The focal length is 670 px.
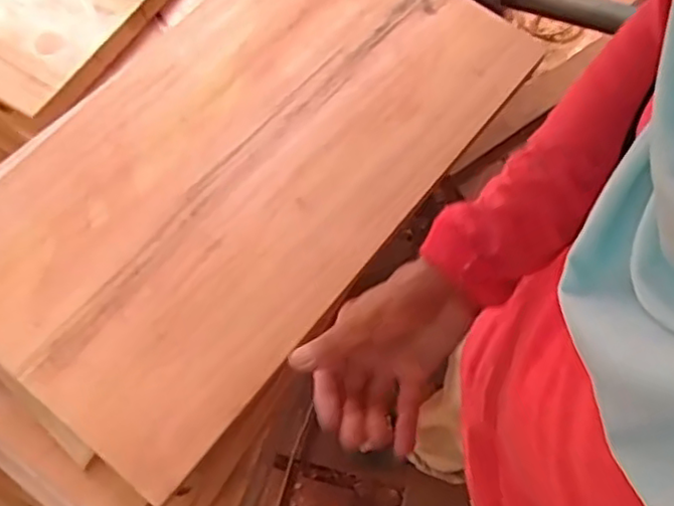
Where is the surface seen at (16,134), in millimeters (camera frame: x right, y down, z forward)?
(-366, -136, 769)

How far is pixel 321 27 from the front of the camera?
757 millimetres

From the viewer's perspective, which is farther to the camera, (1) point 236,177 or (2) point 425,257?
(1) point 236,177

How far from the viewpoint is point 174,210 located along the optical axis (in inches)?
26.44

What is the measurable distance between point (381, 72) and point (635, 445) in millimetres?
557

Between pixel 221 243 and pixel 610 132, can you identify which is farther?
pixel 221 243

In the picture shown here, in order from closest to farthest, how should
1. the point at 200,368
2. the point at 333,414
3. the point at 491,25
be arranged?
the point at 333,414 → the point at 200,368 → the point at 491,25

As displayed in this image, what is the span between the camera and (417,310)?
47.8cm

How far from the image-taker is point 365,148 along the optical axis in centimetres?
70.3

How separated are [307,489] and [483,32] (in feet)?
3.217

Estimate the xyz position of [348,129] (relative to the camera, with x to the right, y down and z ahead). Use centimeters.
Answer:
(1.3, -13.2, 71.0)

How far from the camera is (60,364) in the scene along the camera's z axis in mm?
610

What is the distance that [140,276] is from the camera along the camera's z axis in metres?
0.648

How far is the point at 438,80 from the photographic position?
0.735m

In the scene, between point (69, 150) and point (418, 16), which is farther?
point (418, 16)

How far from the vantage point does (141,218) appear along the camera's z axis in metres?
0.668

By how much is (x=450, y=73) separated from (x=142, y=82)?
13.31 inches

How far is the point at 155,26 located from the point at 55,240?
30.5cm

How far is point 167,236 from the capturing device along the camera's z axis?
2.171 feet

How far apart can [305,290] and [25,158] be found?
1.079 ft

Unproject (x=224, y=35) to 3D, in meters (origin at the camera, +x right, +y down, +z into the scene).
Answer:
(-0.125, -0.242, 0.747)

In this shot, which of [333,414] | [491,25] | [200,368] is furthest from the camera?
[491,25]

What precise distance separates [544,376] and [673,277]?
0.175 meters
